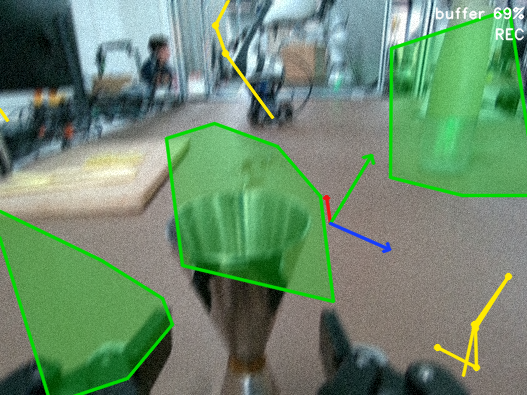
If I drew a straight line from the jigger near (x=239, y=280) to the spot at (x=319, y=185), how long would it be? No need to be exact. 15 inches.
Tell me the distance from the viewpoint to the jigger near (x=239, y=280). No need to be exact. 4 inches.
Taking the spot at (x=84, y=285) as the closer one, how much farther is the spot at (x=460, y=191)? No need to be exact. 7 inches.
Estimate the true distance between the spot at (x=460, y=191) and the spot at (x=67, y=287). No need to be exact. 18 inches.
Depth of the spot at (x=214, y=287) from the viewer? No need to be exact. 4 inches.
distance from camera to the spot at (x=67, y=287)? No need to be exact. 10 inches.
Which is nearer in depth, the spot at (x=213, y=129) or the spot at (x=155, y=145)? The spot at (x=155, y=145).
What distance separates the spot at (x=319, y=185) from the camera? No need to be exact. 18 inches.
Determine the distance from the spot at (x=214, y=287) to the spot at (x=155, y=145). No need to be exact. 24 inches.
